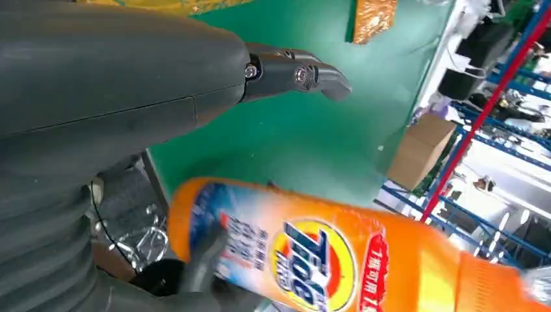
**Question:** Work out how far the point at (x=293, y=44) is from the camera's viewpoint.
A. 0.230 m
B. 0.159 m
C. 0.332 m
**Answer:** C

